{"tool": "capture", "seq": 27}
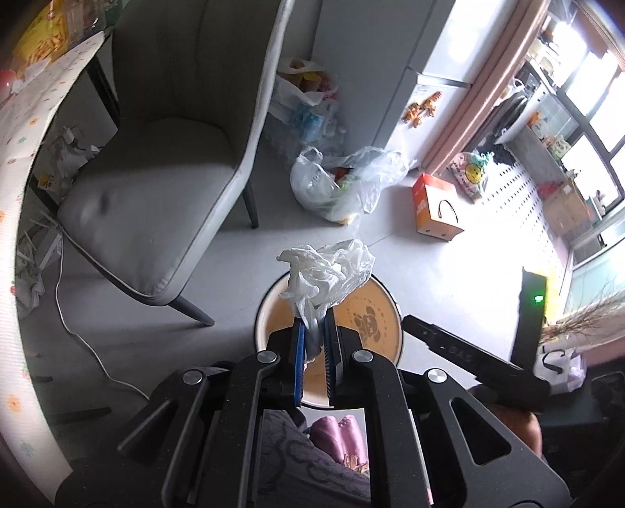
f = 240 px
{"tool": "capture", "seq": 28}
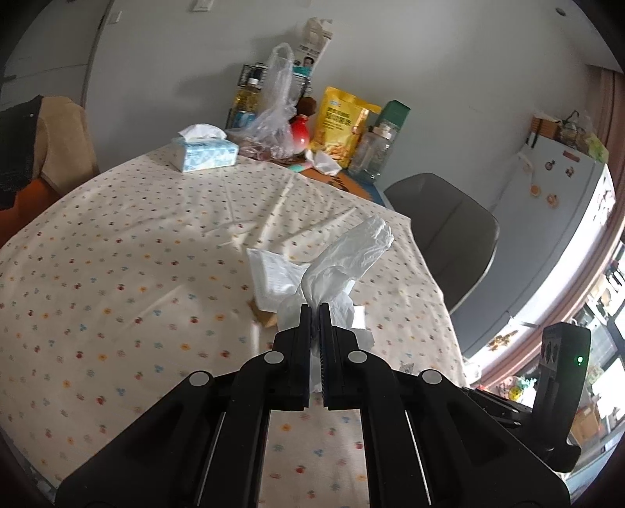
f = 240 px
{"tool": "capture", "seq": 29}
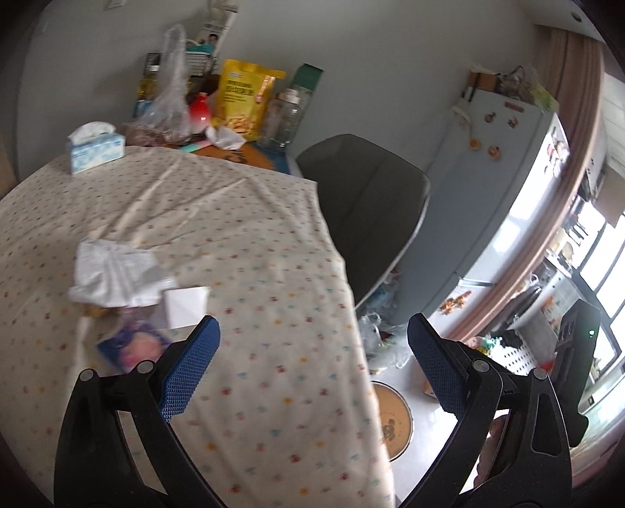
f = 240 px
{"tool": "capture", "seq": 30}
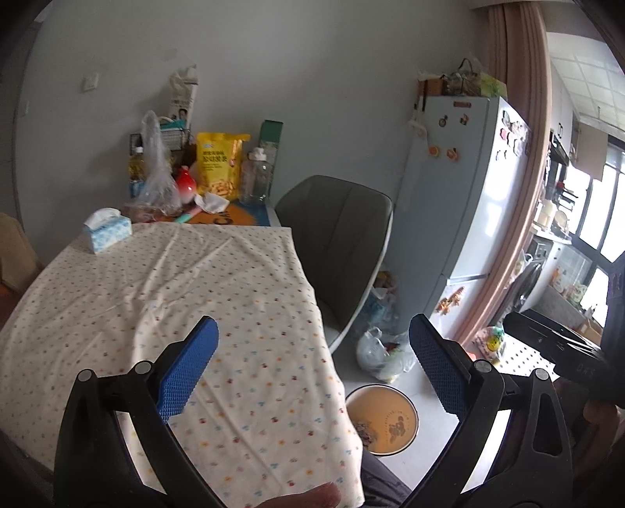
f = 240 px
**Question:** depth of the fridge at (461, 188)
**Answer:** 886 mm

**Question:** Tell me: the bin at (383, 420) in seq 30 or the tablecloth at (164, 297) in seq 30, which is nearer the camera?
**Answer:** The tablecloth

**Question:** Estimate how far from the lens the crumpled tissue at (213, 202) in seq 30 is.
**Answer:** 843 mm

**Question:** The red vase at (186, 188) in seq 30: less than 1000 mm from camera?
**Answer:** Yes

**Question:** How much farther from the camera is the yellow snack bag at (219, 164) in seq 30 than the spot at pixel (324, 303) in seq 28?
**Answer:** 721 mm

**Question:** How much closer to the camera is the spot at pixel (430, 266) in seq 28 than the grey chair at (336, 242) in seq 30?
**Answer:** 122 mm

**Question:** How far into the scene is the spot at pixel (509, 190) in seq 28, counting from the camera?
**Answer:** 933 mm

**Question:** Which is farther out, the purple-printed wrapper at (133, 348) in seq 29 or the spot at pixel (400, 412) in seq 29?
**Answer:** The spot at pixel (400, 412) in seq 29

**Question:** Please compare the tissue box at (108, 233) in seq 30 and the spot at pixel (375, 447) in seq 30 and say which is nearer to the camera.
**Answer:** The tissue box at (108, 233) in seq 30

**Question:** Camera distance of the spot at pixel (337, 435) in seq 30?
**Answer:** 229 mm

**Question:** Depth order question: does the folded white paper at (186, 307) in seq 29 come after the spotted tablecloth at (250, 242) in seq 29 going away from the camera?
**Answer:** No

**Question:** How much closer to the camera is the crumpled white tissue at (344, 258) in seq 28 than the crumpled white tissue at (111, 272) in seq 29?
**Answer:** 27 mm

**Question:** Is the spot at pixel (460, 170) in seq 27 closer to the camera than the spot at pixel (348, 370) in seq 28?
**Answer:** No

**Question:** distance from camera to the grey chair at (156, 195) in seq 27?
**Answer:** 370 mm

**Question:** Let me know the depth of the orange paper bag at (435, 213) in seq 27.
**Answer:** 901 mm

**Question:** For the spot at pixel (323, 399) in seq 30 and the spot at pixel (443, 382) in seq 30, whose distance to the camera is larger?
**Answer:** The spot at pixel (323, 399) in seq 30

